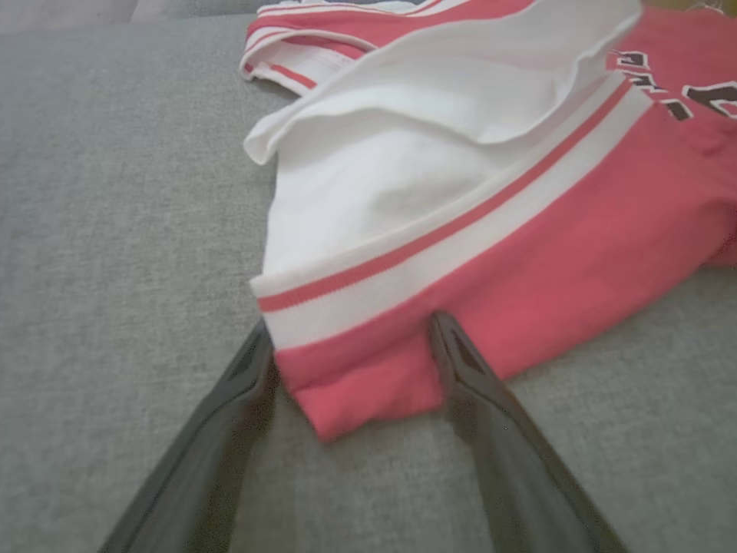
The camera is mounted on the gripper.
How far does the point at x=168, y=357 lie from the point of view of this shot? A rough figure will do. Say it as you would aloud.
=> Nine centimetres
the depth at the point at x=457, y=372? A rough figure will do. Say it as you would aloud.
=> Eight centimetres
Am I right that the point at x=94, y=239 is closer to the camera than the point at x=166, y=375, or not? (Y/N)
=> N
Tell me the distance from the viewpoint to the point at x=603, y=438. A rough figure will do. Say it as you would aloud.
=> Nine centimetres
